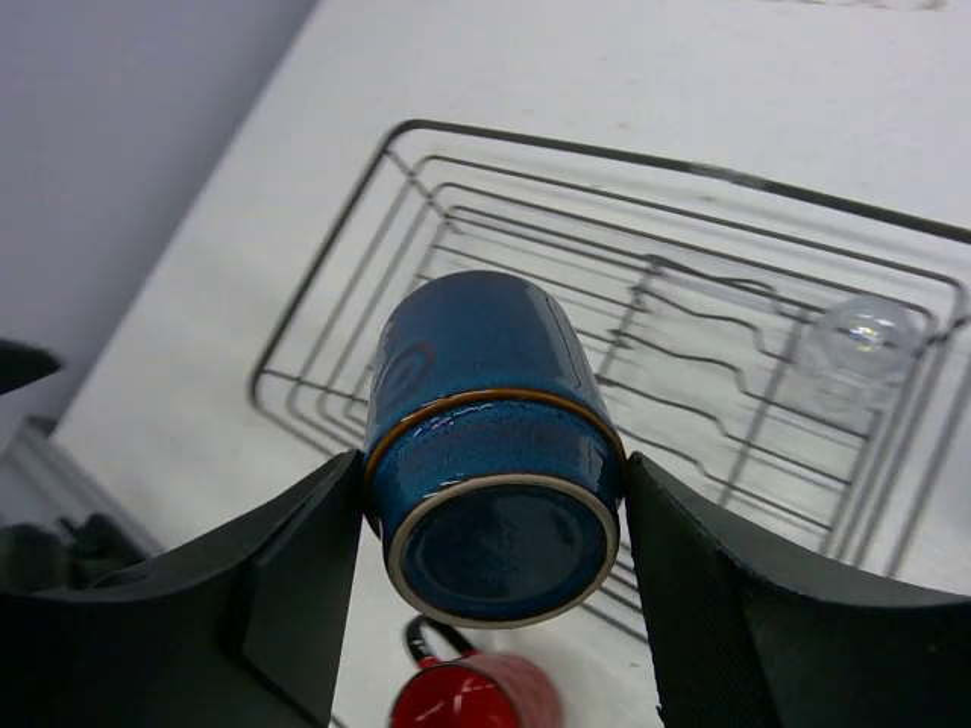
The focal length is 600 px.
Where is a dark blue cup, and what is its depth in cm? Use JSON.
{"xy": [493, 451], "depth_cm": 11.5}
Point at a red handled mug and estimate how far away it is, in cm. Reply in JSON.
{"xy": [480, 689], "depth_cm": 33.6}
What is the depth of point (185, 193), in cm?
73.5
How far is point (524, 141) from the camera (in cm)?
54.6
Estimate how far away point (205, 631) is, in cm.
6.7
